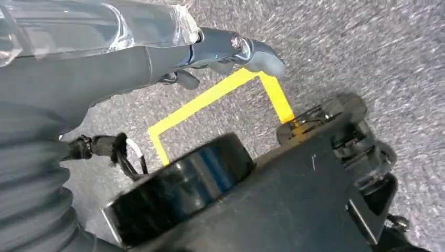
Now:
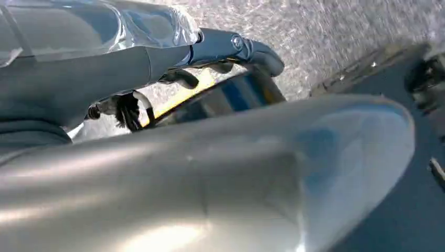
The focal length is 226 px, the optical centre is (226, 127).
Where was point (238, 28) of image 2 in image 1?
hidden
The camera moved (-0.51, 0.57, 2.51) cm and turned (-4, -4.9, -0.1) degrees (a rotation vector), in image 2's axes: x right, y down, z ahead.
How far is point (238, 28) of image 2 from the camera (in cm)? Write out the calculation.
In image 1: hidden, so can't triangulate
Estimated depth ≈ 49.4 cm
